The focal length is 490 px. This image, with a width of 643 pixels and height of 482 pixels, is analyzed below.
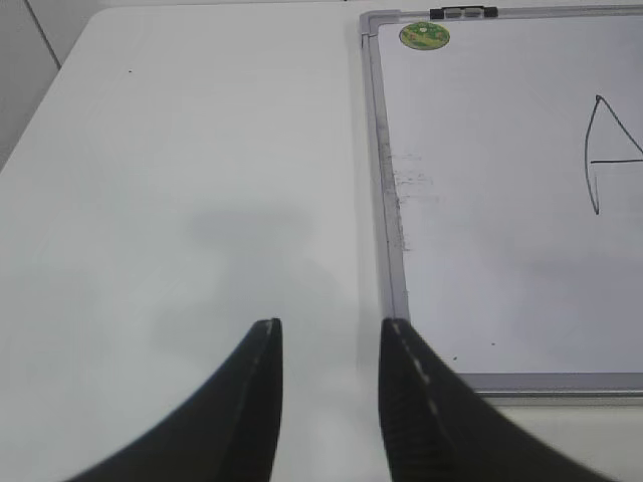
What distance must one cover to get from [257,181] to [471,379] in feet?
0.773

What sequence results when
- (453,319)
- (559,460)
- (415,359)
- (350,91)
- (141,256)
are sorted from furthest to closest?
(350,91) → (141,256) → (453,319) → (415,359) → (559,460)

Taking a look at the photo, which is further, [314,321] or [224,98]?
[224,98]

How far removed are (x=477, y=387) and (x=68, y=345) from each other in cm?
27.4

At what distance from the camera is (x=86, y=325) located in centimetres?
35.2

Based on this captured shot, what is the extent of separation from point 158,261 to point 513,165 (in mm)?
308

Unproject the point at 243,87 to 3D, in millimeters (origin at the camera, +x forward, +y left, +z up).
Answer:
(518, 81, 143)

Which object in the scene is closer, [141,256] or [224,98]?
[141,256]

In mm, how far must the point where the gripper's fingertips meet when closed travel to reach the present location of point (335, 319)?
230

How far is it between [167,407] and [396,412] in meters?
0.255

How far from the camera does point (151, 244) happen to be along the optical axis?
0.395 meters

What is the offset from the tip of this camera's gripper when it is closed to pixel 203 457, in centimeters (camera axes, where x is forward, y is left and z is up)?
(-5.4, 1.8, 0.5)

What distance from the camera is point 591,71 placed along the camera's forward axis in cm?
50.6

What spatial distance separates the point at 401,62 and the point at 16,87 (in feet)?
1.421

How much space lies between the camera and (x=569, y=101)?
1.571 feet

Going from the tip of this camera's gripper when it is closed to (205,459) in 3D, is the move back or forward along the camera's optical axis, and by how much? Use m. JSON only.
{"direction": "back", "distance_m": 0.055}

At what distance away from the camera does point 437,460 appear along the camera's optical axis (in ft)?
0.225

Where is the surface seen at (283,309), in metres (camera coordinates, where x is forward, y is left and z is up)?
(0.353, 0.027, -0.061)

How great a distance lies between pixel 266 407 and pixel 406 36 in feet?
1.763

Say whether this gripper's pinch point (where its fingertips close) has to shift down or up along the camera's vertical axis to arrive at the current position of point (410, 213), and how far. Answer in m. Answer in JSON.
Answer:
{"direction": "up", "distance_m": 0.045}

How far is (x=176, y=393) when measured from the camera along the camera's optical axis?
31.9cm

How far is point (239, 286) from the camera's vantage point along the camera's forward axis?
0.367 metres

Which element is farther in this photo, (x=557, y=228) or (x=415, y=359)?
(x=557, y=228)

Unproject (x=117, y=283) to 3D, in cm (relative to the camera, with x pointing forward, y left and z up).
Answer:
(37.4, 15.4, -4.4)

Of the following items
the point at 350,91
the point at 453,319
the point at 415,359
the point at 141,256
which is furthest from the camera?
the point at 350,91

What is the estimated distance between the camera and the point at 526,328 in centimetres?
33.5

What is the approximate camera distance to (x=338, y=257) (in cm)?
37.9
